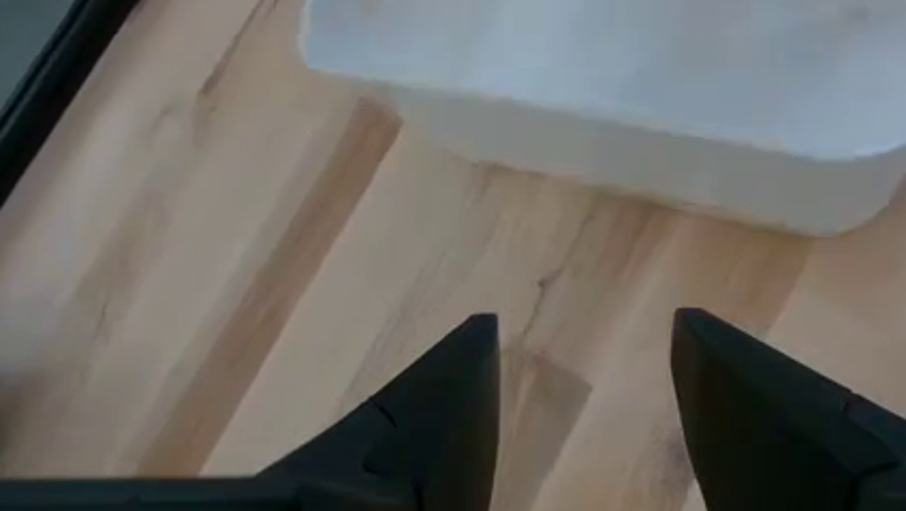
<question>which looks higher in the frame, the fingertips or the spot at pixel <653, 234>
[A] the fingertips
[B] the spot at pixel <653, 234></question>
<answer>[B]</answer>
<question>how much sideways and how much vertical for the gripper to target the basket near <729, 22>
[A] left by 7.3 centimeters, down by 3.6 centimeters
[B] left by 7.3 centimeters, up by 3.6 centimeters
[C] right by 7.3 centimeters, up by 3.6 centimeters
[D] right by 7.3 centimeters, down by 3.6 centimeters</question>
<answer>[C]</answer>
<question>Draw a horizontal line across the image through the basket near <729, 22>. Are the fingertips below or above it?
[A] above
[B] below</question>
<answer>[B]</answer>
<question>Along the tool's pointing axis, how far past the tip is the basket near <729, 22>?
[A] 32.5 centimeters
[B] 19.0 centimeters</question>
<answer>[B]</answer>
